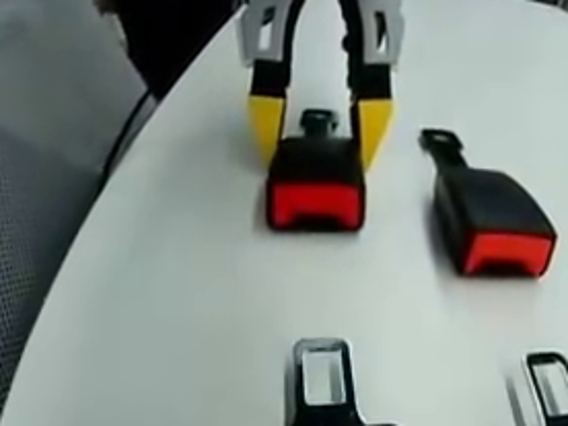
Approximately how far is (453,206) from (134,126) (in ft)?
0.926

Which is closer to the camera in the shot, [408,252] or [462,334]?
[462,334]

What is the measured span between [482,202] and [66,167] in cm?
27.0

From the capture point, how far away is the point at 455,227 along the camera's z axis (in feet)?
0.650

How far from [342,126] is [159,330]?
0.216 meters

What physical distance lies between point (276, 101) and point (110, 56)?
0.679ft

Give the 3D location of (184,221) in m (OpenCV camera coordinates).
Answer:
(-0.057, 0.003, 0.247)

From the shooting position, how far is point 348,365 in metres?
0.158

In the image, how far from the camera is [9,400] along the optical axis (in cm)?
15.7

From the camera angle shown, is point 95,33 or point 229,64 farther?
point 229,64

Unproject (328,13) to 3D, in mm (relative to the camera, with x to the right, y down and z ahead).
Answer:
(70, -364, 728)

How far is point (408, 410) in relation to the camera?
5.74 inches

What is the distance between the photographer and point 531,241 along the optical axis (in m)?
0.181

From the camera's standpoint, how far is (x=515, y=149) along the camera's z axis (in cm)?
31.1

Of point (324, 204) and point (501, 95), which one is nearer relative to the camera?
point (324, 204)

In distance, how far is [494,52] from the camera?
55.5 centimetres

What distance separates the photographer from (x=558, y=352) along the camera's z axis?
0.145m

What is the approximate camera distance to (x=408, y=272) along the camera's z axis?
0.204 meters

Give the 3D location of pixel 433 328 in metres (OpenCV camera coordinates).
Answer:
(0.065, 0.049, 0.177)

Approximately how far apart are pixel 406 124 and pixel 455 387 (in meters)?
0.235

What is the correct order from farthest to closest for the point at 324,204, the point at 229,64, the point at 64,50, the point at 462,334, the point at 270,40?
the point at 229,64 > the point at 64,50 > the point at 270,40 > the point at 324,204 > the point at 462,334

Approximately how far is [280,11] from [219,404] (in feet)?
0.708

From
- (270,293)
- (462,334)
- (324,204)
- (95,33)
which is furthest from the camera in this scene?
(95,33)
